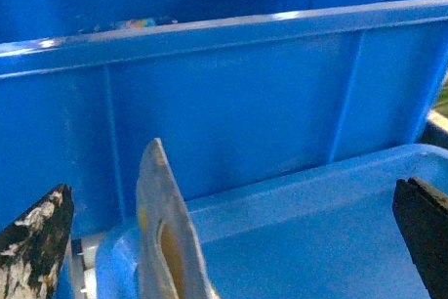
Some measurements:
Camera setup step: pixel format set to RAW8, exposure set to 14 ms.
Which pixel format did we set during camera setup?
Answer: The pixel format was set to RAW8.
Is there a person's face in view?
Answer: No, there's no face in view.
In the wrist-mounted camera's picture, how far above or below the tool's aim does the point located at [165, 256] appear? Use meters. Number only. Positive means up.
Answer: -0.072
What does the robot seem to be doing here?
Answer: Lining up to grasp something
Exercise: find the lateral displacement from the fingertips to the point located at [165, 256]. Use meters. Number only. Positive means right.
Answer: -0.025
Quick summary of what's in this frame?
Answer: A close-up between two dark gripper fingers shows a thin greyish object with a pointed top in front of smooth blue plastic-looking surfaces.
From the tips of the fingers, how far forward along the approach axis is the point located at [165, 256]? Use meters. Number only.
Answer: 0.039
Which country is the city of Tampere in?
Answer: Tampere is in Finland.
